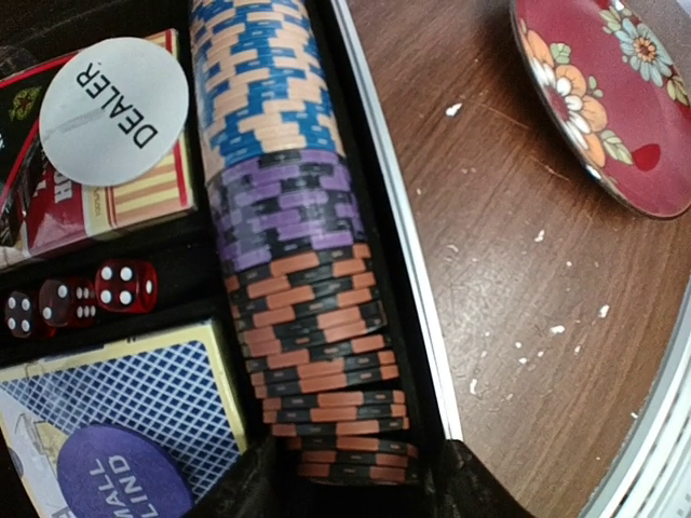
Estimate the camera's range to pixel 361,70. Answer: 9.6 cm
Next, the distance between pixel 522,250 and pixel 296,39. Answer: 11.4 cm
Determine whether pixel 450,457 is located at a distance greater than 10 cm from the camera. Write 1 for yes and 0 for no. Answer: 0
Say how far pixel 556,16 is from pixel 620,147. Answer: 8.1 cm
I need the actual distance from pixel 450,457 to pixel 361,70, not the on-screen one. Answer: 11.0 cm
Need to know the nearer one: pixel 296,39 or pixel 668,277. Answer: pixel 296,39
